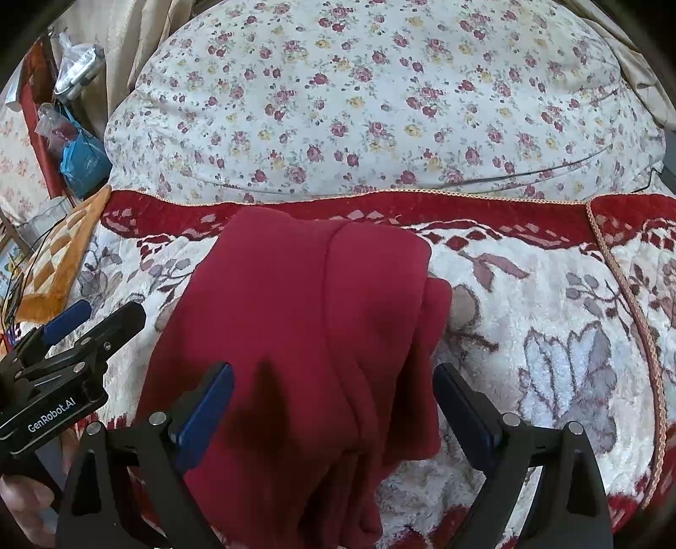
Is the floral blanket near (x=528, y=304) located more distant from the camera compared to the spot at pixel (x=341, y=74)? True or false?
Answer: False
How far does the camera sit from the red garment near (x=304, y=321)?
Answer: 143 mm
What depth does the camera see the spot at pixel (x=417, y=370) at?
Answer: 129 mm
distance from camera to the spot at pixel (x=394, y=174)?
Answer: 380 mm
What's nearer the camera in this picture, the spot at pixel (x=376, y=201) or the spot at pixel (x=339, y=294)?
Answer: The spot at pixel (x=339, y=294)
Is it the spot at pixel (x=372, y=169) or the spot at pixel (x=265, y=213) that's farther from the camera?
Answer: The spot at pixel (x=372, y=169)
